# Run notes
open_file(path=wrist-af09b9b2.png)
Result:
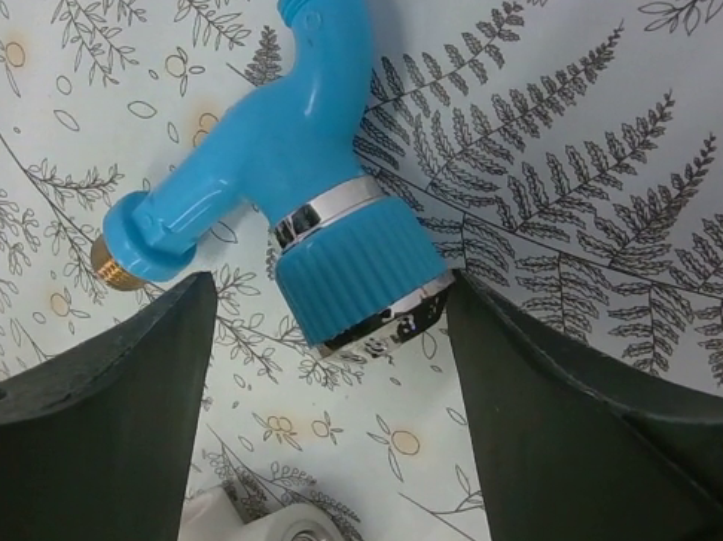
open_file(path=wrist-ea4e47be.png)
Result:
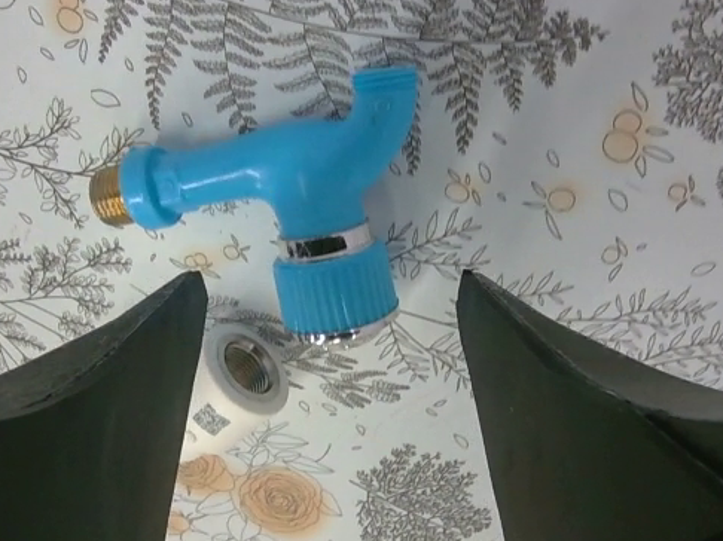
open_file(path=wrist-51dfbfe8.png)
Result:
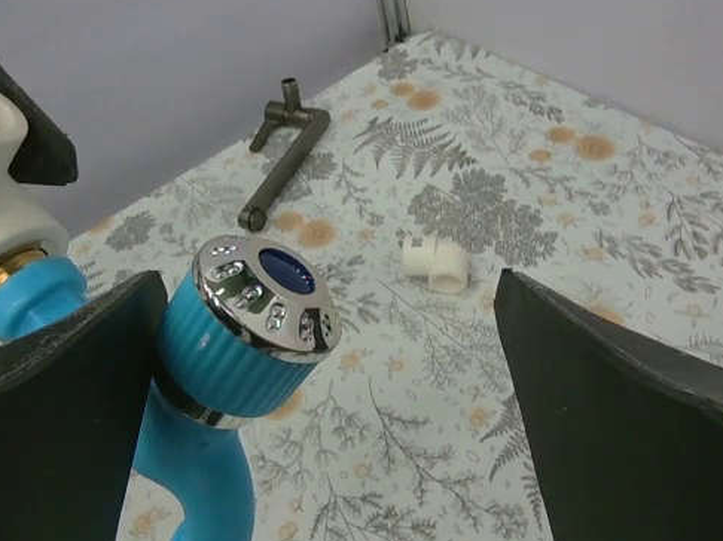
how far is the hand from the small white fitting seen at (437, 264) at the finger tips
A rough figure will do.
The small white fitting seen at (437, 264) is 371 mm away.
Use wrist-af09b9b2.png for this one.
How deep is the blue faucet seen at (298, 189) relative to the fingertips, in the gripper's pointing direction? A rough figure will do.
8 mm forward.
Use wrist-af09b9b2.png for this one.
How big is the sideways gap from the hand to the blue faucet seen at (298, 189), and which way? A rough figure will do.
Around 7 mm left.
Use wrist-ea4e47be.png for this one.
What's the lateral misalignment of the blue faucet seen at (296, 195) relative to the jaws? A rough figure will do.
Approximately 10 mm left.
